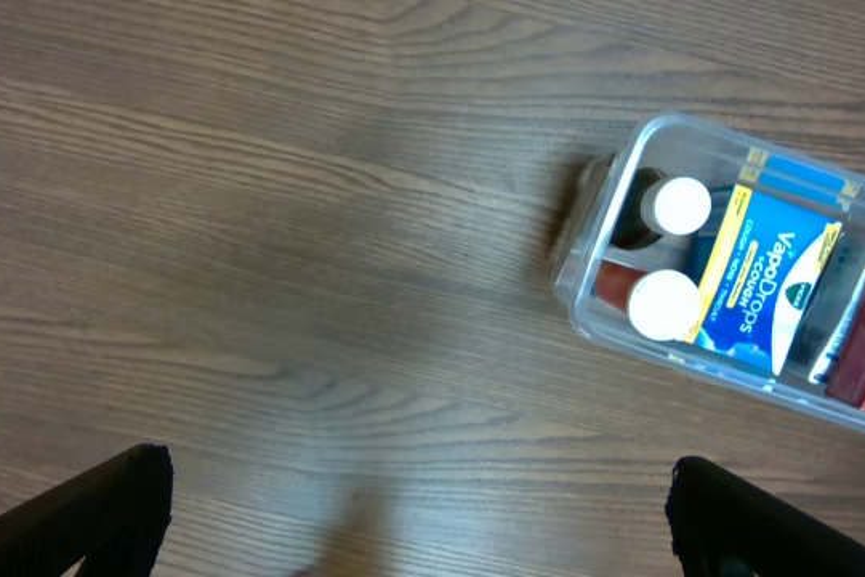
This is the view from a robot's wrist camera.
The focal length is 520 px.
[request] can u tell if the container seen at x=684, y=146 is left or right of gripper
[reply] right
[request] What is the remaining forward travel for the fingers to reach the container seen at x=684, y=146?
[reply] 0.238 meters
